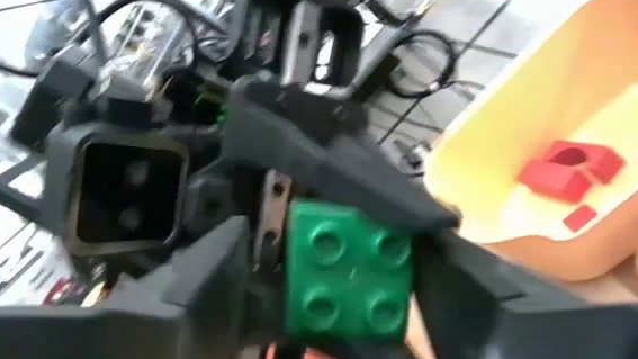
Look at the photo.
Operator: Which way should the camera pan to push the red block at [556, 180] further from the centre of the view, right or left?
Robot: left
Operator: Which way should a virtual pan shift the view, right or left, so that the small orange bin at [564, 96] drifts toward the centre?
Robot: right
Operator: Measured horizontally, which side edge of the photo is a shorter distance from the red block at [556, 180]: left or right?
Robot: right
